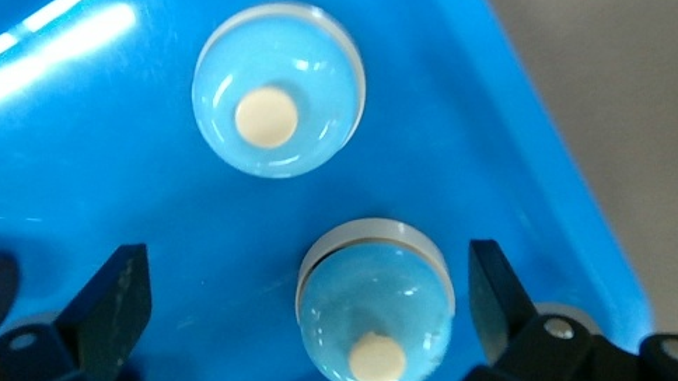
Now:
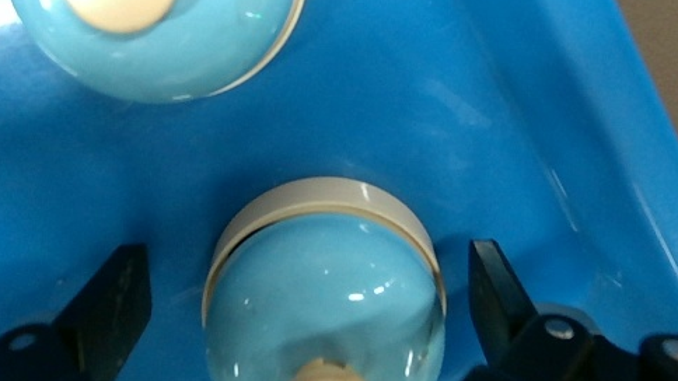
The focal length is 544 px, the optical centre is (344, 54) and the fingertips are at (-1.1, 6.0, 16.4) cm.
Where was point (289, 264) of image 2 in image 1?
[352, 274]
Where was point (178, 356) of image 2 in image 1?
[276, 335]
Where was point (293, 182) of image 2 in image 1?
[355, 221]
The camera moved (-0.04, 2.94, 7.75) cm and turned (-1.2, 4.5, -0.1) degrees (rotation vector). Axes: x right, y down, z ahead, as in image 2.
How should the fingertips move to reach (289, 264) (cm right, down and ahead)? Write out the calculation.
Match in image 1: (352, 274)
Lens distortion: small
Corrected for the turn = (352, 274) rotated by (1.2, -4.5, 0.1) degrees = (309, 261)
Disparity in x = 309 - 289 = 20 px
Pixels from centre = 309 - 344 = -35 px
Depth = (focal length * move right - pixels from centre * move ahead) / disparity = (544 * (-0.04) - (-35) * 7.75) / 20 = (-21.76 - (-271.25)) / 20 = 249.49 / 20 = 12.5 cm
Right of the camera = (x - centre x) * depth / focal length = (289 - 344) * 12.5 / 544 = -1.3 cm
Down from the camera = (y - centre y) * depth / focal length = (264 - 54) * 12.5 / 544 = 4.8 cm
Offset = (right, down, depth) - fingertips = (-1.3, 4.8, 12.5) - (-1.1, 6.0, 16.4) = (-0.2, -1.2, -3.9) cm
Is that point where the fingertips would close? maybe
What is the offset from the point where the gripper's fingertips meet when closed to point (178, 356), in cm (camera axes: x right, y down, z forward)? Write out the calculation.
Match in image 1: (276, 335)
Lens distortion: small
Corrected for the turn = (276, 335) rotated by (1.2, -4.5, 0.1) degrees = (233, 324)
Disparity in x = 233 - 178 = 55 px
Pixels from centre = 233 - 344 = -111 px
Depth = (focal length * move right - pixels from centre * move ahead) / disparity = (544 * (-0.04) - (-111) * 7.75) / 55 = (-21.76 - (-860.25)) / 55 = 838.49 / 55 = 15.2 cm
Right of the camera ≈ -4.7 cm
Down from the camera ≈ 8.6 cm
Offset = (right, down, depth) - fingertips = (-4.7, 8.6, 15.2) - (-1.1, 6.0, 16.4) = (-3.6, 2.6, -1.2) cm
Is that point where the fingertips would close? no
